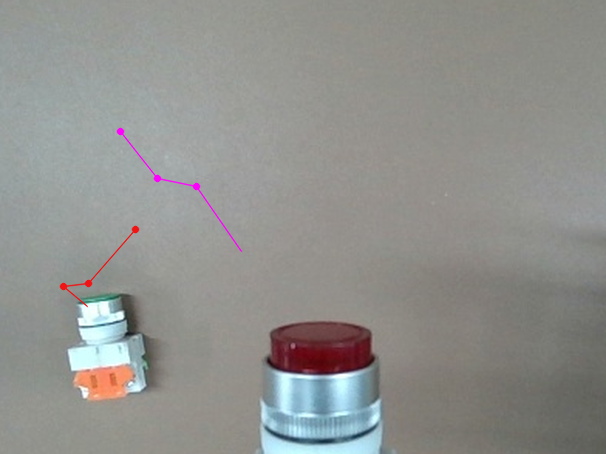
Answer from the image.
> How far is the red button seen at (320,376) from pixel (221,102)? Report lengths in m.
0.291 m
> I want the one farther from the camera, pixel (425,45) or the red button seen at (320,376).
Pixel (425,45)
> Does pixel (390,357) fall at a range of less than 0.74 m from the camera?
Yes
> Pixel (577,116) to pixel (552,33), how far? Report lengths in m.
0.054 m
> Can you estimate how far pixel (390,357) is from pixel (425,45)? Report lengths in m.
0.200 m
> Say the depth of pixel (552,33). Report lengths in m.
0.375 m
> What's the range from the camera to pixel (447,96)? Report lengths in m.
0.381 m
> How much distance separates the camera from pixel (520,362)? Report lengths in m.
0.381 m
